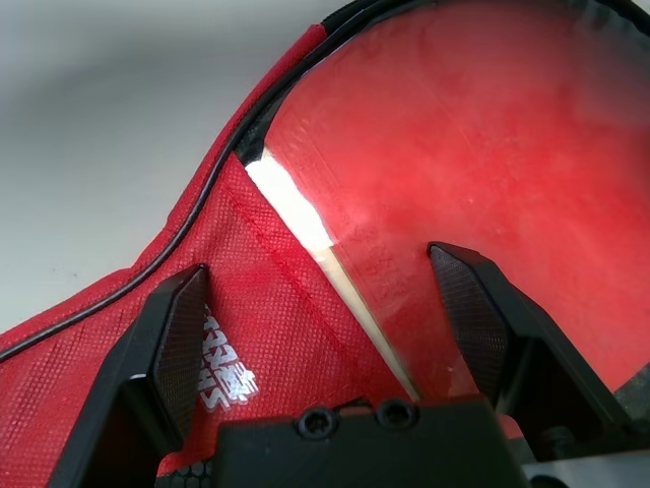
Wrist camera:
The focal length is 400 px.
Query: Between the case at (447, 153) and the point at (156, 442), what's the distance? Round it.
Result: 0.13 metres
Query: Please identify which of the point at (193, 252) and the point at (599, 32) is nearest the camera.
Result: The point at (193, 252), it seems.
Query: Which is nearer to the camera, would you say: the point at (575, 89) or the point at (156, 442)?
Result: Should be the point at (156, 442).
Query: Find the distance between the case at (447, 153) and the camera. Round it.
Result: 0.15 metres, roughly.
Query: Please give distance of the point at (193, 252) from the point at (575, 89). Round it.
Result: It's about 0.16 metres.
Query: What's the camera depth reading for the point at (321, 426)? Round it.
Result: Somewhere near 0.06 metres.
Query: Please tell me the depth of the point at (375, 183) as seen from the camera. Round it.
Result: Maybe 0.14 metres.
